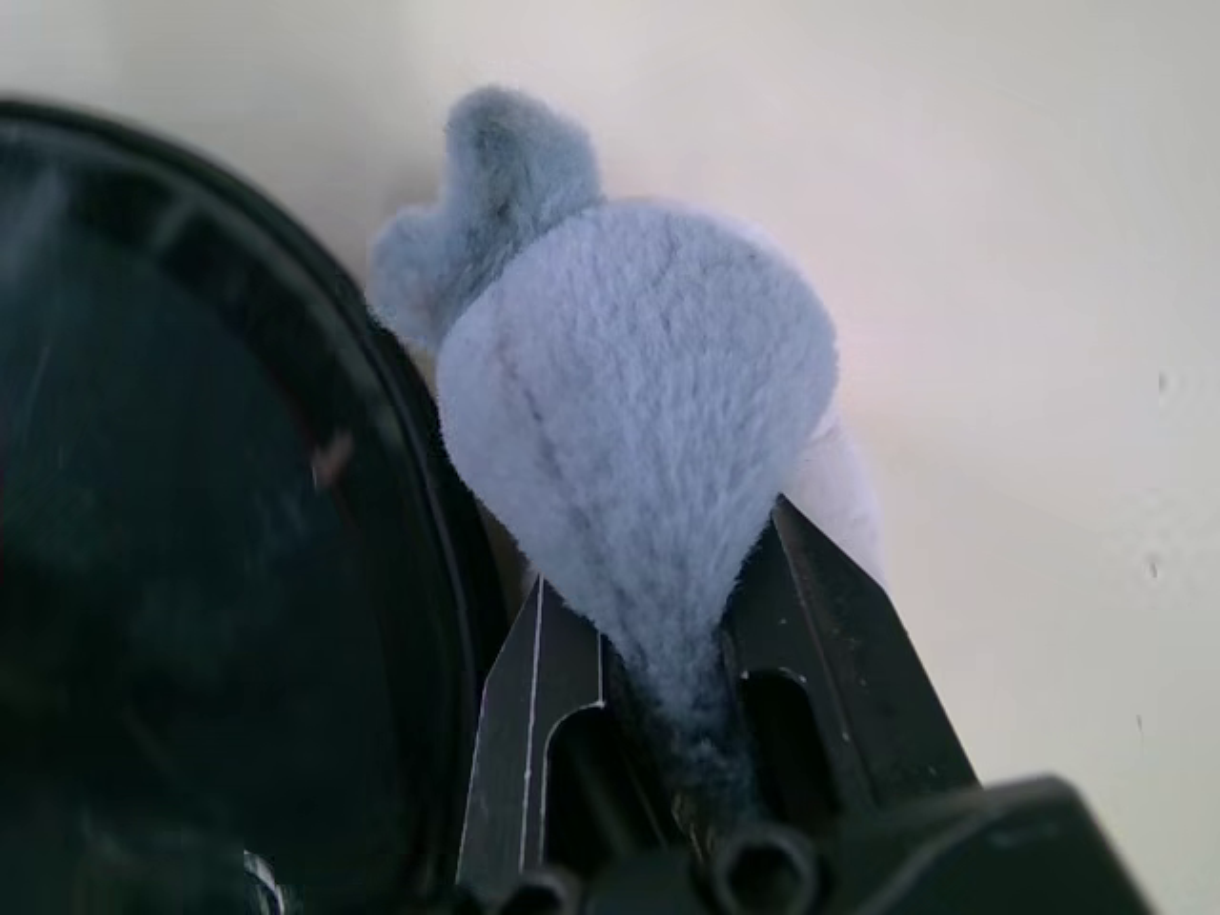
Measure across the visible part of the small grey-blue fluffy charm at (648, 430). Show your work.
True size ≈ 3.6 cm
Edge pixels: (505, 529), (824, 310)
Size in the image = √((824 − 505)² + (529 − 310)²) = 387 px
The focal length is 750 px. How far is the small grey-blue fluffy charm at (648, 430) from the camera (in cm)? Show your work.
Distance from the camera = focal length × true size / size in the image = 750 × 3.6 / 387 = 7.0 cm
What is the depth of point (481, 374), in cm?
7.0
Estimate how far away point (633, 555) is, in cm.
6.5
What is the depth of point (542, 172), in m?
0.082
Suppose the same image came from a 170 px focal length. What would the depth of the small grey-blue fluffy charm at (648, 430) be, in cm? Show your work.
Distance from the camera = focal length × true size / size in the image = 170 × 3.6 / 387 = 1.6 cm
